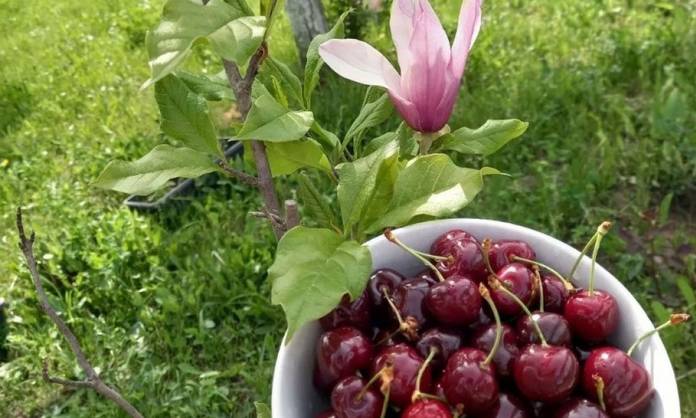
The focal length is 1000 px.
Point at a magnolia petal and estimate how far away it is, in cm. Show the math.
Location: (359, 63)
Edges: (321, 44), (400, 83)
Span in the image = sqrt((400 - 321)^2 + (83 - 44)^2) = 88 px
Actual span: about 4.0 cm
Depth = focal length * actual span / span in the image = 1000 * 4.0 / 88 = 45.5 cm
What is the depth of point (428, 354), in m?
0.422
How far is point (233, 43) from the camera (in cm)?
37.0
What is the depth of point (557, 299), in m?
0.446
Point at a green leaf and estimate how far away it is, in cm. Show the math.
Location: (431, 190)
Edges: (367, 229), (495, 169)
Span in the image = sqrt((495 - 367)^2 + (229 - 169)^2) = 141 px
Actual span: about 6.1 cm
Depth = focal length * actual span / span in the image = 1000 * 6.1 / 141 = 43.3 cm
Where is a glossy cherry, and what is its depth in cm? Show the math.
Location: (402, 373)
Edges: (389, 347), (410, 403)
Span in the image = sqrt((410 - 389)^2 + (403 - 347)^2) = 60 px
Actual span: about 2.4 cm
Depth = focal length * actual span / span in the image = 1000 * 2.4 / 60 = 40.0 cm
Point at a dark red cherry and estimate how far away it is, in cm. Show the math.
Location: (546, 373)
Edges: (513, 371), (579, 376)
Span in the image = sqrt((579 - 513)^2 + (376 - 371)^2) = 66 px
Actual span: about 2.7 cm
Depth = focal length * actual span / span in the image = 1000 * 2.7 / 66 = 40.9 cm
